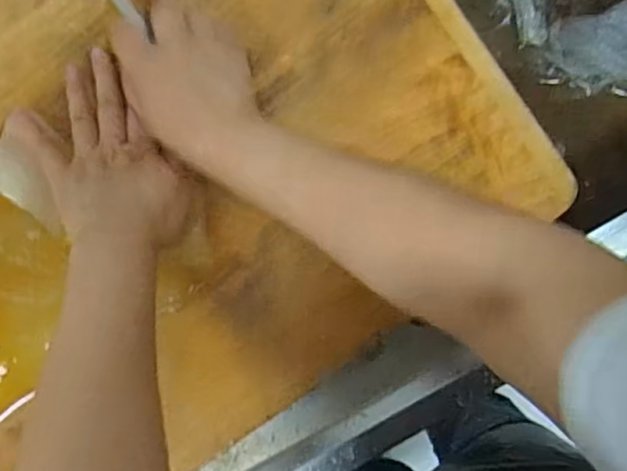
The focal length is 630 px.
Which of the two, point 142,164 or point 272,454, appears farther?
point 272,454

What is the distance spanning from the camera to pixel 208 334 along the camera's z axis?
47.2cm

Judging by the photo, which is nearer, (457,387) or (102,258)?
(102,258)

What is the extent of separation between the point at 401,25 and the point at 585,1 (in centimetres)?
30.1

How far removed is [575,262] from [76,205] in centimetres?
29.9

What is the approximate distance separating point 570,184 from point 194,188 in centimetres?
27.3

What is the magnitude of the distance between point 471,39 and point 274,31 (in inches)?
5.73

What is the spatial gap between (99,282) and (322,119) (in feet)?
0.651

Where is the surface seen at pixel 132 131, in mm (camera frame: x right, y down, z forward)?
(-124, -71, 440)

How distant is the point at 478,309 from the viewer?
0.318 meters

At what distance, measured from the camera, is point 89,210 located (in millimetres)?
401

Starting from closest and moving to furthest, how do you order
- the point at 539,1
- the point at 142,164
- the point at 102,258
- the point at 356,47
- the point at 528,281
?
1. the point at 528,281
2. the point at 102,258
3. the point at 142,164
4. the point at 356,47
5. the point at 539,1

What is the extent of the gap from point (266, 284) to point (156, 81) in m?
0.164

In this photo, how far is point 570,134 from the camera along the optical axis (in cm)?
67.8

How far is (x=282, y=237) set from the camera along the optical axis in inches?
18.66

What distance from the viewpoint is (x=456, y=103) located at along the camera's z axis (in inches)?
18.30

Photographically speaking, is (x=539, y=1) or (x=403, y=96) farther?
(x=539, y=1)

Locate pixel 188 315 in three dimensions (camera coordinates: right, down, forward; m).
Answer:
(-0.092, 0.060, 0.472)

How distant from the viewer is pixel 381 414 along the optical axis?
1.627 ft

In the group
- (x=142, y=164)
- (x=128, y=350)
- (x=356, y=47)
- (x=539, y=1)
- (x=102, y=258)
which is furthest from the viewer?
(x=539, y=1)

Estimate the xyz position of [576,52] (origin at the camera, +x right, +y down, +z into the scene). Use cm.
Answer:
(27.3, -18.9, 64.7)

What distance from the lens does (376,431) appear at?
0.495 m

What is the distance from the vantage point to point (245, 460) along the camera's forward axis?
19.83 inches
